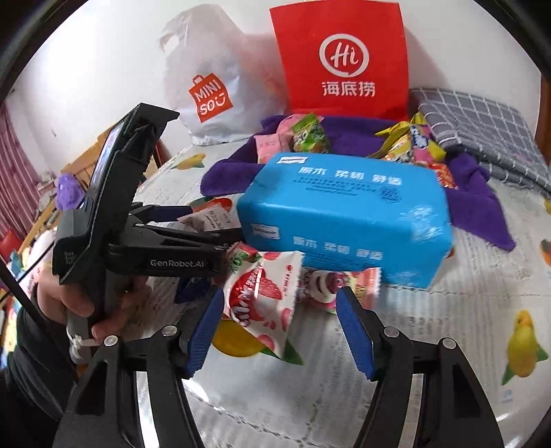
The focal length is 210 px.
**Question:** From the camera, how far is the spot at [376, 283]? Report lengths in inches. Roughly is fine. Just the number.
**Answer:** 5

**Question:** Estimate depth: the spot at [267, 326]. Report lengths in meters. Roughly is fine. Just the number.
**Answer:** 0.12

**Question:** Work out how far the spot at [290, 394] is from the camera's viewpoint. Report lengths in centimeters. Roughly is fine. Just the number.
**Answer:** 10

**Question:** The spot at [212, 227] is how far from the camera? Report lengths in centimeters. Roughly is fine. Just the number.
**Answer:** 19

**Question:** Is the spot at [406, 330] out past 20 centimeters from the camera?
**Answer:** no

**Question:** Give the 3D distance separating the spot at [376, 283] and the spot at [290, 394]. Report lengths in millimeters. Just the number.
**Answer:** 90

